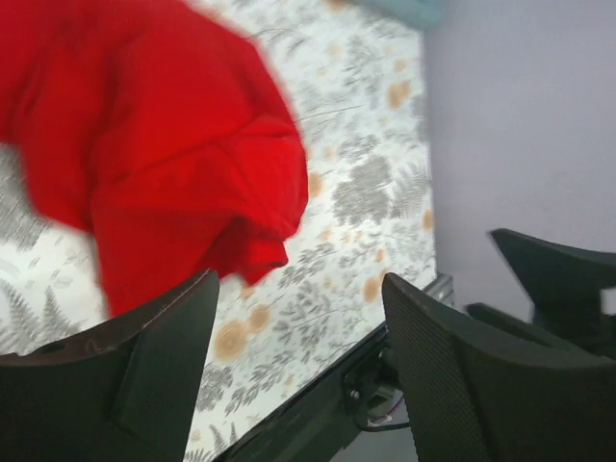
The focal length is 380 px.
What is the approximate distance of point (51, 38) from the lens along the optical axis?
0.24 m

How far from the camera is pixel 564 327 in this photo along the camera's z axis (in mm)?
282

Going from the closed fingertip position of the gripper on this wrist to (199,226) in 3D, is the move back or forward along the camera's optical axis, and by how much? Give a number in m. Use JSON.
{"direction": "forward", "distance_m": 0.118}

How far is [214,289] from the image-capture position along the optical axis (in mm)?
149

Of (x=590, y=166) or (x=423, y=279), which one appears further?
(x=423, y=279)

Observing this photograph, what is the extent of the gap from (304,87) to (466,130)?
377 millimetres

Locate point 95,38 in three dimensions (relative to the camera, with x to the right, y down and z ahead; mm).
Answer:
(-133, -127, 242)

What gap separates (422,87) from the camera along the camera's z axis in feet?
2.17

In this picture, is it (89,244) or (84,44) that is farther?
(89,244)

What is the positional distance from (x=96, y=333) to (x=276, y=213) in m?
0.23

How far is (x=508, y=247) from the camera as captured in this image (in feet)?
0.98

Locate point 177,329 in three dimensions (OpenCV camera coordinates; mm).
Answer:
(-34, 26, 104)

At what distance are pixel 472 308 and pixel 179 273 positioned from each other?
0.681ft

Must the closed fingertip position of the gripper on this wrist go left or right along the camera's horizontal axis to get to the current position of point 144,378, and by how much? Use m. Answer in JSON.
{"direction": "left", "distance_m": 0.033}

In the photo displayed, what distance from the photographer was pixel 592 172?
58.0cm

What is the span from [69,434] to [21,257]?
24.4 cm

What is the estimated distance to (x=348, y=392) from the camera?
0.54m

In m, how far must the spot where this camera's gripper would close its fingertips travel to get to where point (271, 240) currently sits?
0.17

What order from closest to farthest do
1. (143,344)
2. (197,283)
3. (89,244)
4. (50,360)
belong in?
(50,360) < (143,344) < (197,283) < (89,244)

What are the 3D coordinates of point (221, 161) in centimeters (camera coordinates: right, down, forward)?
(-5.8, -5.4, 27.9)

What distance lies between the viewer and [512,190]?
659 millimetres

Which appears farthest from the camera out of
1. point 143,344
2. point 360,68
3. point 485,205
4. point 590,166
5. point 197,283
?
point 485,205

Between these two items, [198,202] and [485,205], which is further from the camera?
[485,205]

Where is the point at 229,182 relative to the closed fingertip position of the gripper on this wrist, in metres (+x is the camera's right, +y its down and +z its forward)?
(-0.050, -0.056, 0.124)

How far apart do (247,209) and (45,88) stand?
0.15m

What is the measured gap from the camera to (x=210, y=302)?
0.14m

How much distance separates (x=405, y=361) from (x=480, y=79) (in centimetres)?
66.5
